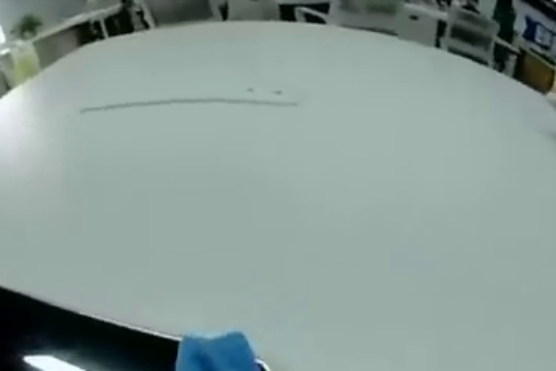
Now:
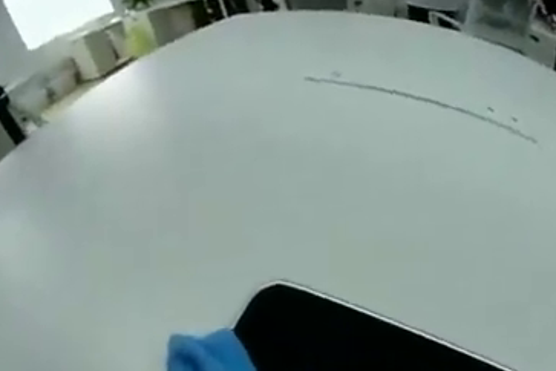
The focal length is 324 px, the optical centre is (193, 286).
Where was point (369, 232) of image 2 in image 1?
[59, 231]
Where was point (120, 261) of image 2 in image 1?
out of view
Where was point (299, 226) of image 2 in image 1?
[18, 238]
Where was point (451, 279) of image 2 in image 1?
[106, 252]
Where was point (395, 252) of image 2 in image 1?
[70, 241]
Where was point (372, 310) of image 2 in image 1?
[40, 286]
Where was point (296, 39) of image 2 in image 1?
[111, 65]
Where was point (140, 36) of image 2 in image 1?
[25, 66]
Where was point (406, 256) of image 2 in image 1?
[77, 242]
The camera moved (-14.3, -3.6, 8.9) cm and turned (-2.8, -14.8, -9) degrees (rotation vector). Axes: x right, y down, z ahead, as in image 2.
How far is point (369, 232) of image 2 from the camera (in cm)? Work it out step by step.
Match in image 1: (59, 231)
Lens distortion: too large to triangulate
Depth ≈ 17.5 cm
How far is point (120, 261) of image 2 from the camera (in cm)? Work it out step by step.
Match in image 1: out of view, so can't triangulate
Depth ≈ 22.4 cm
